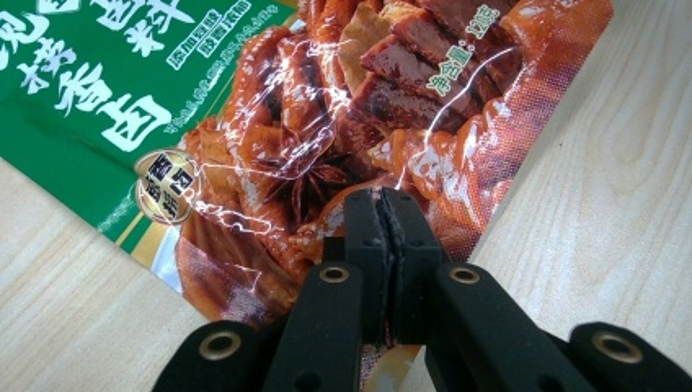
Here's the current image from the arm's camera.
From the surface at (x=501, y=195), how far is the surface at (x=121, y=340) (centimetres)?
12.3 cm.
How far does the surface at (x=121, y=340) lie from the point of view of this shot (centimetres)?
10.5 cm.
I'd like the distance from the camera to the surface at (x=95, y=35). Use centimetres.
13.8 cm.
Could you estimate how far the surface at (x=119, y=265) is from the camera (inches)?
4.5 in.
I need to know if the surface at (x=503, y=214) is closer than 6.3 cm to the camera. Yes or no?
No.
